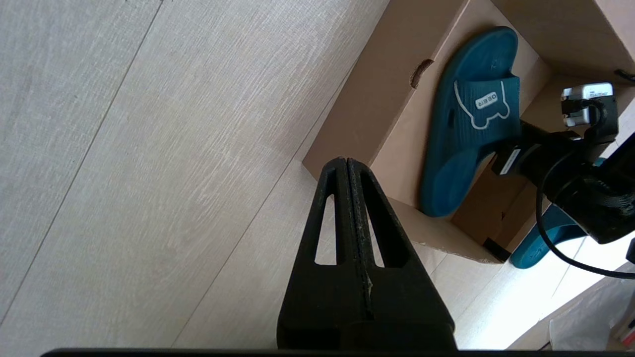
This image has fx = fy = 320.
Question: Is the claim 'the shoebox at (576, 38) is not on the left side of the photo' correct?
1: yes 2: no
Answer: 1

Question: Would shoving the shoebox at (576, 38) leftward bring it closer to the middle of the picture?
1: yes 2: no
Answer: 1

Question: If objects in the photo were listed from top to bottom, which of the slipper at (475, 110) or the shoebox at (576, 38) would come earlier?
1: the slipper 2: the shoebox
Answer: 2

